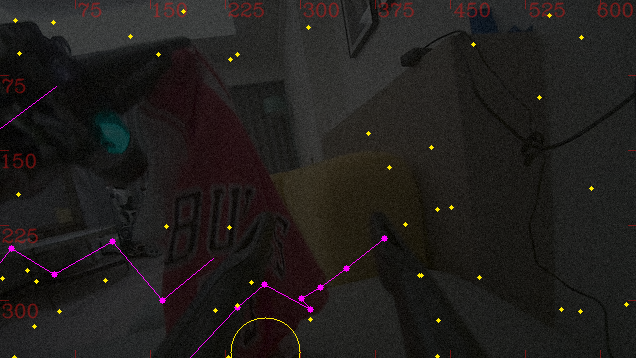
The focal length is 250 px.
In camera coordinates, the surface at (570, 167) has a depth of 0.5 m.
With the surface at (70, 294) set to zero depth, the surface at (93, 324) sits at -0.5 m.
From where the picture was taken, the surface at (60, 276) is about 2.2 m away.
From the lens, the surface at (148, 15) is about 2.4 m away.
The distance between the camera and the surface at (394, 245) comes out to 0.1 m.
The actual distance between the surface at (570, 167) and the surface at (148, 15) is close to 3.4 m.
